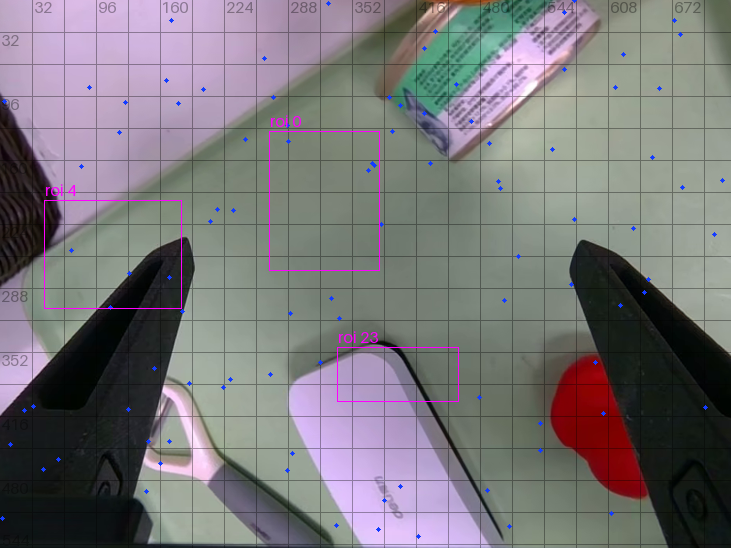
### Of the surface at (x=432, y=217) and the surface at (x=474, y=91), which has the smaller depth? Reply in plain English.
Should be the surface at (x=474, y=91).

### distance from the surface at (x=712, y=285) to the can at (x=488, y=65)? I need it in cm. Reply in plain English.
12.5 cm or so.

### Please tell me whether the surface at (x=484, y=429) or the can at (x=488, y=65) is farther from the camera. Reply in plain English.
The surface at (x=484, y=429).

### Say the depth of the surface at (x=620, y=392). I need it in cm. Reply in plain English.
It's about 10.0 cm away.

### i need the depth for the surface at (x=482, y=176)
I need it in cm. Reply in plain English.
Its depth is about 21.2 cm.

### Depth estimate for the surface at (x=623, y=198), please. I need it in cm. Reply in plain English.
The camera is 19.7 cm from the surface at (x=623, y=198).

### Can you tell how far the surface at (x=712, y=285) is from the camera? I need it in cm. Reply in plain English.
About 19.5 cm.

